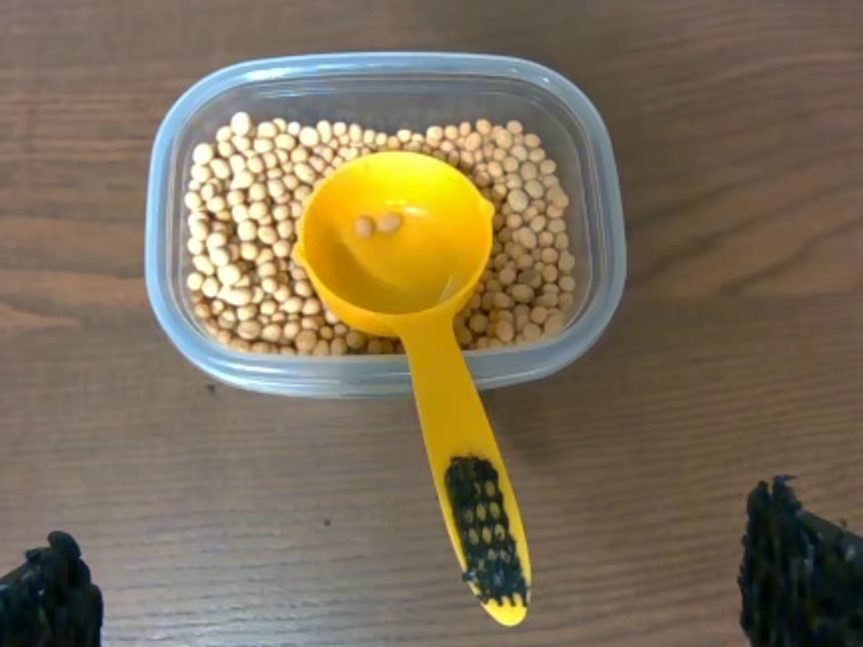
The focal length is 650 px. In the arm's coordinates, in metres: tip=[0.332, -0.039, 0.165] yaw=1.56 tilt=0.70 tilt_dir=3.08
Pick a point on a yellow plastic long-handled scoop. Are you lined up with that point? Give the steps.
Yellow plastic long-handled scoop: at (393, 279)
Spot straight below the gripper: (376, 546)
Error right in the picture: about 0.004 m
Error up in the picture: about 0.097 m
Picture right, in the arm's axes = (cos(yaw), sin(yaw)) = (cos(1.56), sin(1.56)) = (0.011, 1.000)
Picture up, in the arm's axes = (-sin(yaw), cos(yaw)) = (-1.000, 0.011)
Move = error right * picture right + error up * picture up = 0.004 * (0.011, 1.000) + 0.097 * (-1.000, 0.011) = (-0.097, 0.005) m
Goal = tip + move = (0.332, -0.039) + (-0.097, 0.005) = (0.235, -0.034) m
Length of the move = sqrt((-0.097)^2 + 0.005^2) = 0.097 m
Lined up (within 0.02 m)? 0.097 >= 0.02, so no
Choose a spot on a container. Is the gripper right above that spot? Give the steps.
Container: at (389, 91)
Spot straight below the gripper: (376, 546)
Error right in the picture: about 0.001 m
Error up in the picture: about 0.164 m
Picture right, in the arm's axes = (cos(yaw), sin(yaw)) = (cos(1.56), sin(1.56)) = (0.011, 1.000)
Picture up, in the arm's axes = (-sin(yaw), cos(yaw)) = (-1.000, 0.011)
Move = error right * picture right + error up * picture up = 0.001 * (0.011, 1.000) + 0.164 * (-1.000, 0.011) = (-0.164, 0.003) m
Goal = tip + move = (0.332, -0.039) + (-0.164, 0.003) = (0.168, -0.036) m
Length of the move = sqrt((-0.164)^2 + 0.003^2) = 0.164 m
Lined up (within 0.02 m)? 0.164 >= 0.02, so no
